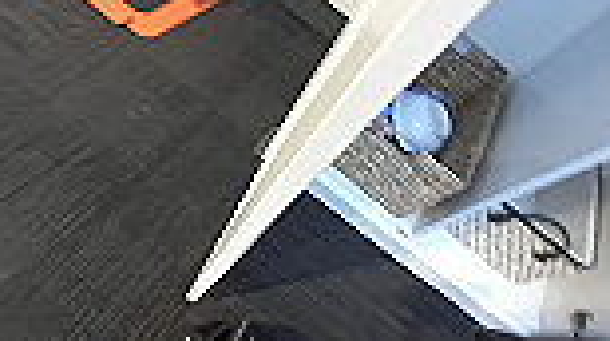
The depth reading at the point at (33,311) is 56.5 cm.
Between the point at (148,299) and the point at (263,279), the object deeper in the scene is the point at (263,279).
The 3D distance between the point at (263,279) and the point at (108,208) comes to 34.3 cm.
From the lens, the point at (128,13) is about 89.0 cm away.
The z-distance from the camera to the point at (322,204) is 88.8 cm.
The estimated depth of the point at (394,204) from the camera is 78.8 cm.
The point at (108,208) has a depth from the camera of 68.0 cm.
